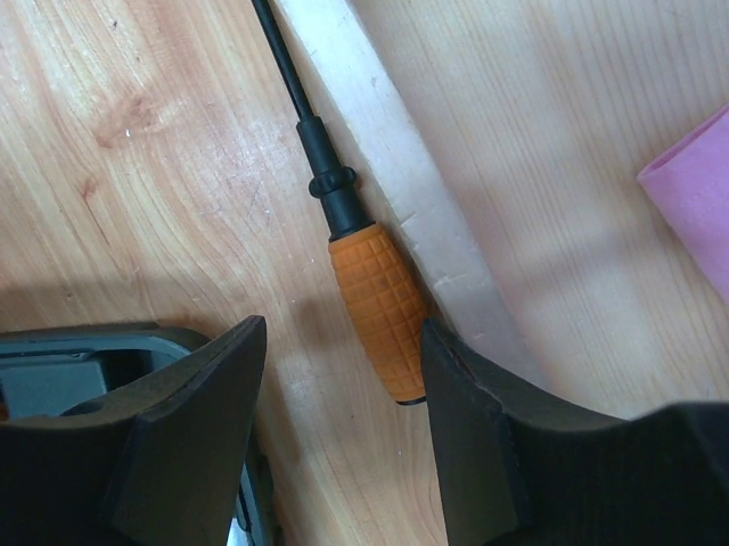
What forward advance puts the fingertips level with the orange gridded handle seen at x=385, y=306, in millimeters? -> 5
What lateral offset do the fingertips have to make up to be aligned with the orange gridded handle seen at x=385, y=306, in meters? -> right by 0.014
